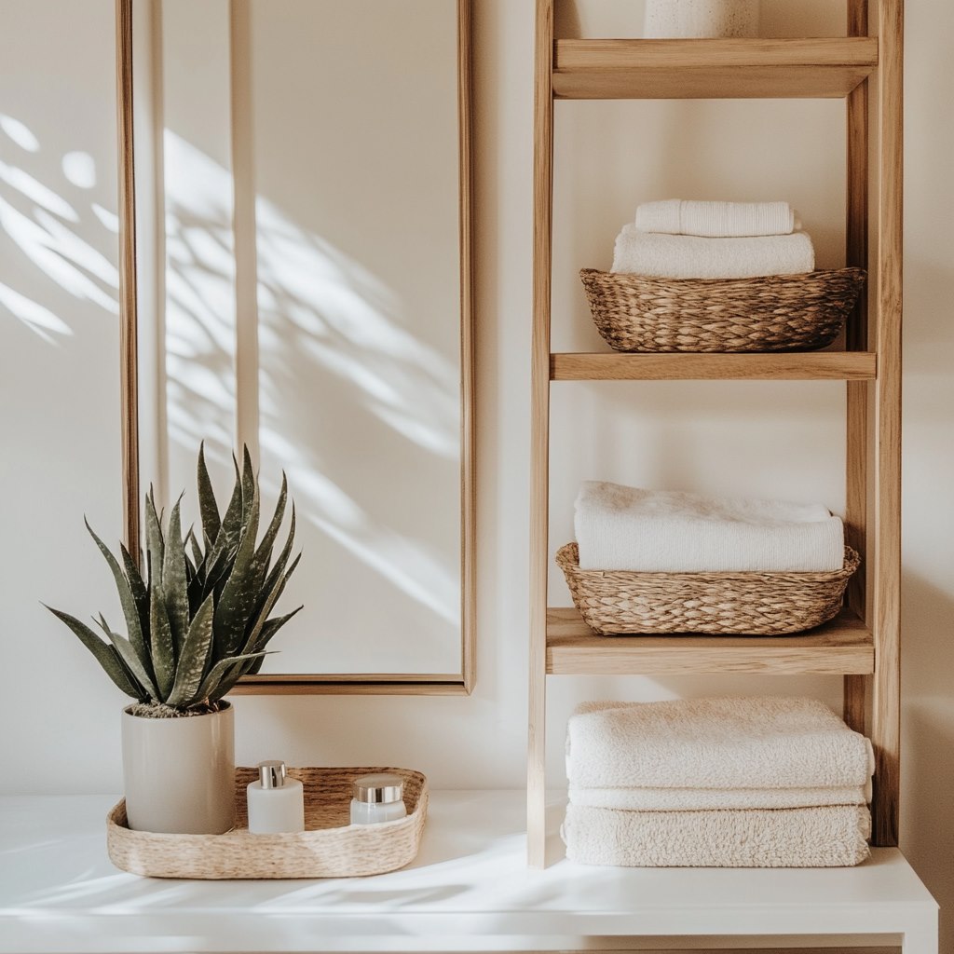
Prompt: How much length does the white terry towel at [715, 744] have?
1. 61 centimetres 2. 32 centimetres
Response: 2

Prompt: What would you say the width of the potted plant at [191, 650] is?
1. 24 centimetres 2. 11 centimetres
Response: 1

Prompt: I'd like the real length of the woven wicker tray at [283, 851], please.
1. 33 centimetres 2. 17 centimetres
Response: 1

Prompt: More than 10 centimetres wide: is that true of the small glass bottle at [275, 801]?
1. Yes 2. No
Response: 2

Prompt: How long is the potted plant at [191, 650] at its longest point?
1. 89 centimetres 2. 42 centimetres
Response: 2

